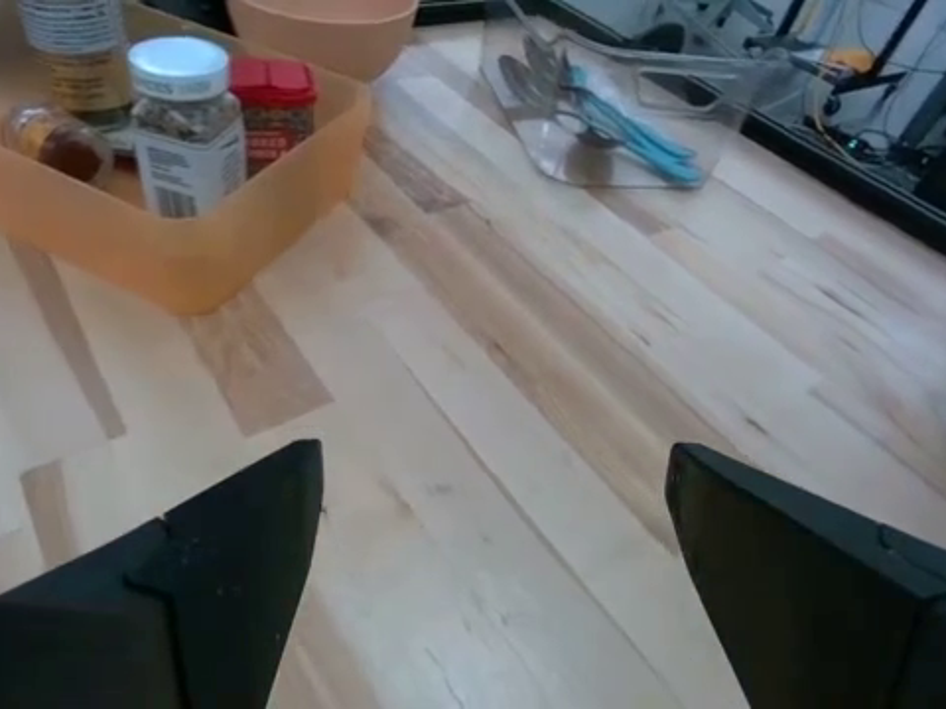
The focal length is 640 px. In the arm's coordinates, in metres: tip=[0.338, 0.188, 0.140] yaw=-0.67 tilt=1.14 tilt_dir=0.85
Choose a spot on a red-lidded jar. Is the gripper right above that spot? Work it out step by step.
Red-lidded jar: pixel (272, 81)
Spot straight below the gripper: below the image
Offset right in the image ≈ -0.098 m
Offset up in the image ≈ 0.294 m
Image right, in the arm's axes = (cos(yaw), sin(yaw)) = (cos(-0.67), sin(-0.67)) = (0.784, -0.621)
Image up, in the arm's axes = (-sin(yaw), cos(yaw)) = (0.621, 0.784)
Move = offset right × image right + offset up × image up = -0.098 × (0.784, -0.621) + 0.294 × (0.621, 0.784) = (0.106, 0.291) m
Goal = tip + move = (0.338, 0.188) + (0.106, 0.291) = (0.444, 0.479) m
Distance to move = √(0.106² + 0.291²) = 0.310 m
Lined up (within 0.02 m)? 0.310 ≥ 0.02, so no
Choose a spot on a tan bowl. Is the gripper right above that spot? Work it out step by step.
Tan bowl: pixel (347, 36)
Spot straight below the gripper: below the image
Offset right in the image ≈ -0.070 m
Offset up in the image ≈ 0.423 m
Image right, in the arm's axes = (cos(yaw), sin(yaw)) = (cos(-0.67), sin(-0.67)) = (0.784, -0.621)
Image up, in the arm's axes = (-sin(yaw), cos(yaw)) = (0.621, 0.784)
Move = offset right × image right + offset up × image up = -0.070 × (0.784, -0.621) + 0.423 × (0.621, 0.784) = (0.208, 0.375) m
Goal = tip + move = (0.338, 0.188) + (0.208, 0.375) = (0.546, 0.563) m
Distance to move = √(0.208² + 0.375²) = 0.429 m
Lined up (within 0.02 m)? 0.429 ≥ 0.02, so no
